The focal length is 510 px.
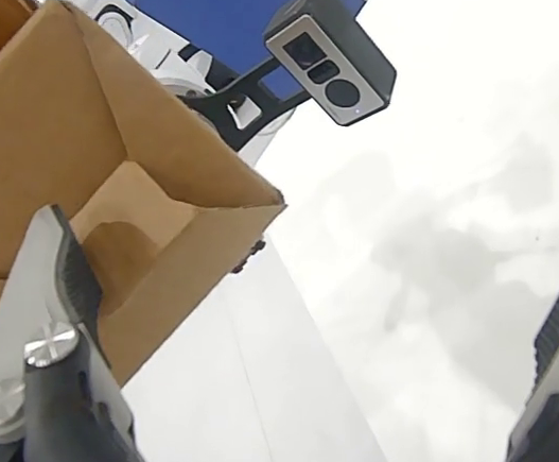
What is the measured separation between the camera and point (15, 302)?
0.099 m

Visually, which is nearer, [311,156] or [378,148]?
[378,148]

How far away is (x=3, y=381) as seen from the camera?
0.088m

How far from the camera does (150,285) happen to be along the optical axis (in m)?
0.145

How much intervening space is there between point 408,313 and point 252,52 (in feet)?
4.276

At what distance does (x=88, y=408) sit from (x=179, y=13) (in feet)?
5.051

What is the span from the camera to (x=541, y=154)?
1.230ft

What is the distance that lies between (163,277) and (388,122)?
436mm

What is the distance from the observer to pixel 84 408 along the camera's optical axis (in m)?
0.080

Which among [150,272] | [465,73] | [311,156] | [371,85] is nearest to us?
[150,272]

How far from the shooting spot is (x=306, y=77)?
9.84 inches

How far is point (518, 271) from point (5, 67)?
341 mm

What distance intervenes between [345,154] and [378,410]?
27.7 cm

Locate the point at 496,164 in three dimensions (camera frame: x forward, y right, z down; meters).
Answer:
(0.403, 0.181, -0.054)

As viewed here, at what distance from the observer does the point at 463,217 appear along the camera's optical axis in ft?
1.346

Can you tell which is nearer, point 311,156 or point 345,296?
point 345,296

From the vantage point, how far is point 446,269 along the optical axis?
1.326ft

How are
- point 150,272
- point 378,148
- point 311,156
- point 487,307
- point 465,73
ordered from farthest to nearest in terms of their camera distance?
1. point 311,156
2. point 378,148
3. point 465,73
4. point 487,307
5. point 150,272

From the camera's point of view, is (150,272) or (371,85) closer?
(150,272)

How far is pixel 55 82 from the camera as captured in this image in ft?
0.398

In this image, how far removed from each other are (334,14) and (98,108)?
14.4 centimetres

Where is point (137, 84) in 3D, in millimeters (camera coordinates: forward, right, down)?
(127, -35, -37)

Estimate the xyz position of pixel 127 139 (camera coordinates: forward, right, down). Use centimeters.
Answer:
(13.5, -3.9, -2.4)
